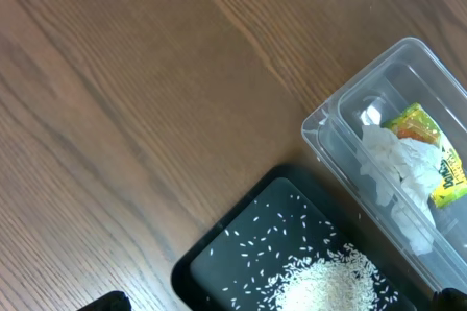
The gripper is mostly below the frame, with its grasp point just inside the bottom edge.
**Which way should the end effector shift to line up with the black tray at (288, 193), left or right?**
To grasp the black tray at (288, 193), the jaws have to slide right.

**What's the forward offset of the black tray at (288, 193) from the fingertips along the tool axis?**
The approach depth from the fingertips to the black tray at (288, 193) is about 0.297 m.

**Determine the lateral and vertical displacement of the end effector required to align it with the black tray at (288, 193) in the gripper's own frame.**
The sideways and vertical offset from the gripper's axis to the black tray at (288, 193) is 0.011 m right and 0.115 m down.

